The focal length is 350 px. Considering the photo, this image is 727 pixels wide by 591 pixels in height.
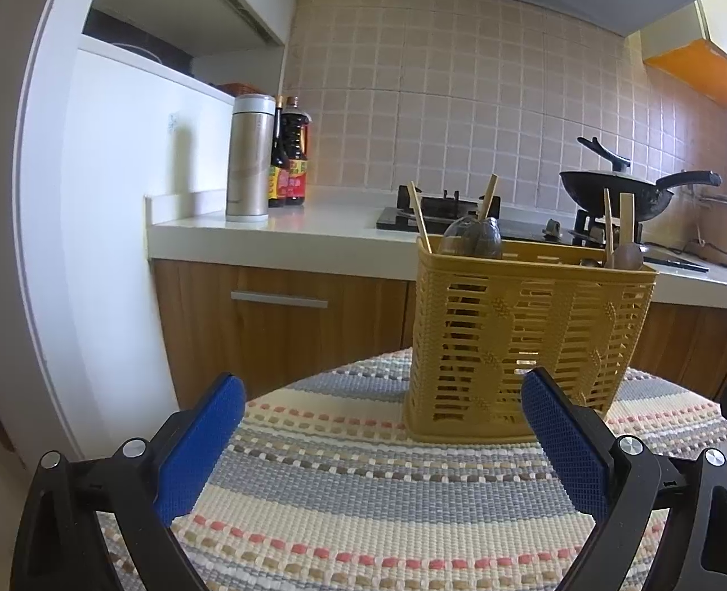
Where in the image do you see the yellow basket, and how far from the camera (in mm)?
(525,339), 209 mm

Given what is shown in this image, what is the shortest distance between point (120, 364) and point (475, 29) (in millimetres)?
1196

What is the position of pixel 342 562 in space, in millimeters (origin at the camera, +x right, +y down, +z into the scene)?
(-14, 147, 149)

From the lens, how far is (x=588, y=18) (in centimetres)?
68.1

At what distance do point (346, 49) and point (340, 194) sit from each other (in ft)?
1.496

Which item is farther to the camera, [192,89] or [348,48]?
[348,48]

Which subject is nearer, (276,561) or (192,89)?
(276,561)

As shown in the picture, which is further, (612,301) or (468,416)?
(468,416)

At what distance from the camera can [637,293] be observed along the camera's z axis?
0.630ft

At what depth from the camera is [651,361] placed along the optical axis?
1.508ft

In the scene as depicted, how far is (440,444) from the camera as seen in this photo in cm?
24.3

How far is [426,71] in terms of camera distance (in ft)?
2.778

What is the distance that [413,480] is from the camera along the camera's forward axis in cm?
21.0

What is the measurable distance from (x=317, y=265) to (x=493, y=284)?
0.279 m

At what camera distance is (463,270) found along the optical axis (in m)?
0.198

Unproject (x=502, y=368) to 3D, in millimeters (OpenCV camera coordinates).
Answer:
(94, 51, 219)

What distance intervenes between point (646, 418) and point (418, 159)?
2.871ft

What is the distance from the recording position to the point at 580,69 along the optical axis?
2.535ft
